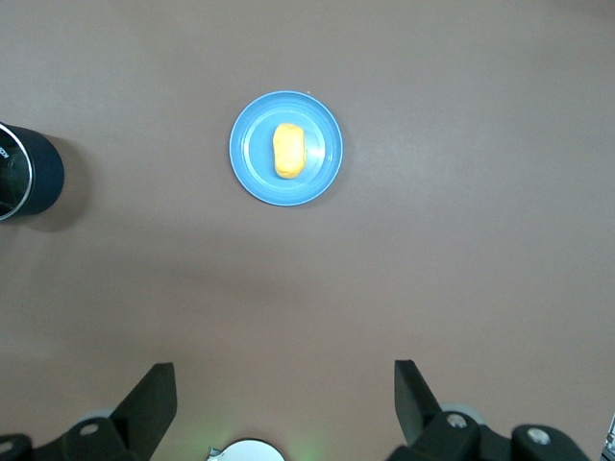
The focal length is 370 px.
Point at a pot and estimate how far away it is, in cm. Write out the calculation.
Pixel: (34, 173)
Edges: (32, 131), (32, 214)
Size in the image = 214 - 131 = 83 px
Actual size ≈ 14.4 cm
Depth = focal length * actual size / size in the image = 370 * 14.4 / 83 = 64.2 cm
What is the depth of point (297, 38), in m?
0.645
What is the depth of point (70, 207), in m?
0.691
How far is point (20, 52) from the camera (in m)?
0.657
